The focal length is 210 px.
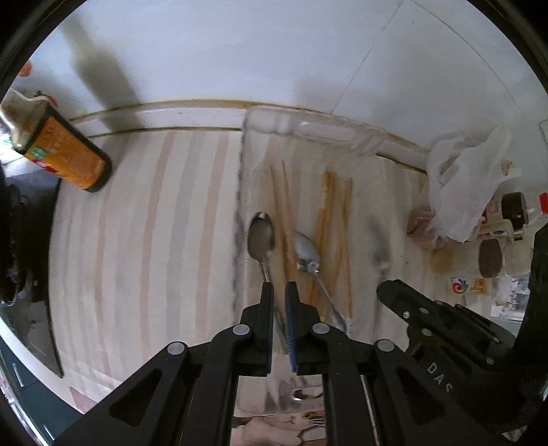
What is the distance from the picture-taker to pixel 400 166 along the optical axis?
0.285 metres

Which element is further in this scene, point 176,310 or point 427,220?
point 427,220

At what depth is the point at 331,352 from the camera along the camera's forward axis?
6.4 cm

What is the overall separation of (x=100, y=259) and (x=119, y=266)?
0.123 feet

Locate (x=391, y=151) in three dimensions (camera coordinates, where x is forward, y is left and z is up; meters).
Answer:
(0.268, -0.175, 0.123)

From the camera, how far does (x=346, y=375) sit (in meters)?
0.052

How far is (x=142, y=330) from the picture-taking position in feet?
0.690

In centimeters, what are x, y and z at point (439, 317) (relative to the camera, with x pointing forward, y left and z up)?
(10.7, -11.7, -6.0)

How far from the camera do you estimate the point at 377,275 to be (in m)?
0.260

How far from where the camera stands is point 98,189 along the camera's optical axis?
0.712 feet

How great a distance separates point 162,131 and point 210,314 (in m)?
0.254

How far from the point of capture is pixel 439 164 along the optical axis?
0.656 ft

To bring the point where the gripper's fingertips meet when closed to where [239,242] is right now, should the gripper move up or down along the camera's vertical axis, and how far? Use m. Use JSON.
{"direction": "up", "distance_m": 0.024}

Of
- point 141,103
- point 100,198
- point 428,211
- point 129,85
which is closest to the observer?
point 129,85

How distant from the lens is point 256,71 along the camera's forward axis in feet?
0.555

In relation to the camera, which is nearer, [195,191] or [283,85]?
[283,85]

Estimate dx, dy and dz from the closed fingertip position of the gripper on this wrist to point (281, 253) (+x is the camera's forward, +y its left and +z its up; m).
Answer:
(0.115, -0.007, 0.011)

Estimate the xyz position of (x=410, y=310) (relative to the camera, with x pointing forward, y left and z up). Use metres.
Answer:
(0.119, -0.095, -0.055)

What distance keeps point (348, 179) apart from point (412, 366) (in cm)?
25.3

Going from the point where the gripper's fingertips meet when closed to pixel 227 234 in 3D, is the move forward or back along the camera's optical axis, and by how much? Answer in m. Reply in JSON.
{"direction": "forward", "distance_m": 0.110}

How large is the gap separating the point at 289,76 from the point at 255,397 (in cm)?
38.9

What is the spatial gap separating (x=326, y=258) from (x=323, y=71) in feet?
0.701

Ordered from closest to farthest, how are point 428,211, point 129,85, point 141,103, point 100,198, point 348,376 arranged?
point 348,376, point 129,85, point 141,103, point 100,198, point 428,211

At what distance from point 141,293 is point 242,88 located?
273 millimetres

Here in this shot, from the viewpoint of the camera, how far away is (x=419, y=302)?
0.394 feet

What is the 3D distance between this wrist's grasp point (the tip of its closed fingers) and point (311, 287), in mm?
127

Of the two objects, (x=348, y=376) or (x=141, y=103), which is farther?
(x=141, y=103)
